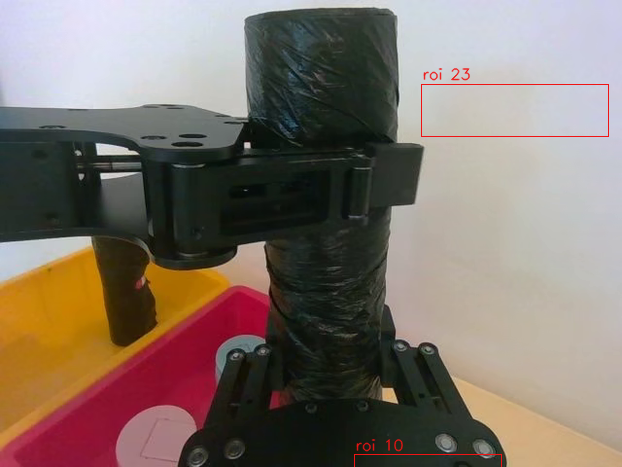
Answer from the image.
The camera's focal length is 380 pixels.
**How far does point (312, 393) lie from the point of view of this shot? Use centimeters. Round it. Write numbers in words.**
Fifteen centimetres.

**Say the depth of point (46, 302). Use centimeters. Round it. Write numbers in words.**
Forty-two centimetres.

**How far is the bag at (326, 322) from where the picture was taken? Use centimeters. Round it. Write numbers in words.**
Fourteen centimetres.

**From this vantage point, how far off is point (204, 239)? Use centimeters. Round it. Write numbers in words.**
Ten centimetres.

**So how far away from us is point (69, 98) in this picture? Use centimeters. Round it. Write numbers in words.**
Fifty-six centimetres.

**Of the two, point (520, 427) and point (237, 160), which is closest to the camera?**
Point (237, 160).

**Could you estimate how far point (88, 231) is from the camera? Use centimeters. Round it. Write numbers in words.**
Nine centimetres.

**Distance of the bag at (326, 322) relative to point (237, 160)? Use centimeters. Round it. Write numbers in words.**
Seven centimetres.

